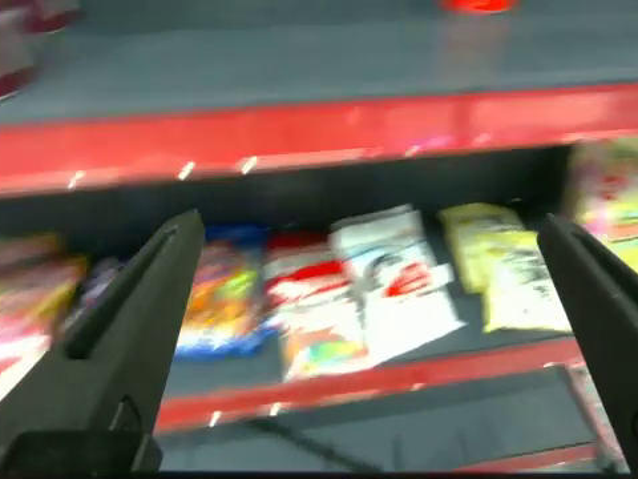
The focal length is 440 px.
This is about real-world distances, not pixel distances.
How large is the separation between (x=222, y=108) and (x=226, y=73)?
0.052 metres

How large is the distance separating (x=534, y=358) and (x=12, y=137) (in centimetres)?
69.1

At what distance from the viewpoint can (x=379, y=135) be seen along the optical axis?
1.044 ft

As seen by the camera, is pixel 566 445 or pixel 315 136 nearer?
pixel 315 136

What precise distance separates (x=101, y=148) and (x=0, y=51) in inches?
3.83

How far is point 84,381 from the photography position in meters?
0.075

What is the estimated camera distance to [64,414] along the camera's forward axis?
69 mm

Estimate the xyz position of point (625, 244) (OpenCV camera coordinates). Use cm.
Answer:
(45.7, 0.7, 62.5)

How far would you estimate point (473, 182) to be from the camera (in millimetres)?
787

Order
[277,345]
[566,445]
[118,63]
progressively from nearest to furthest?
[118,63]
[277,345]
[566,445]

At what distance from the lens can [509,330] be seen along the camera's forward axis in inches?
25.49

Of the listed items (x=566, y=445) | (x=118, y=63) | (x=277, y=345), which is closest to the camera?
(x=118, y=63)

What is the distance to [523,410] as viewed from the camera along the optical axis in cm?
95.2

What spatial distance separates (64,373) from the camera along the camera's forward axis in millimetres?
76

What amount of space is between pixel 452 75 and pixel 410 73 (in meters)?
0.033

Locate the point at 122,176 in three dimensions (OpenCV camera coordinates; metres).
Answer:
(-0.136, -0.044, 0.311)

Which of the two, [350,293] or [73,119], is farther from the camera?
[350,293]

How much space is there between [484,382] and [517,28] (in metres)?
0.817

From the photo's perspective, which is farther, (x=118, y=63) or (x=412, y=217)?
(x=412, y=217)

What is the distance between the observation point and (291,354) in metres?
0.621

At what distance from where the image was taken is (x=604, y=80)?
32.1 cm

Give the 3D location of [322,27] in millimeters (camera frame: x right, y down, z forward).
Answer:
(4, -199, 413)

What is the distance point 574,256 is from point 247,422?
950 mm
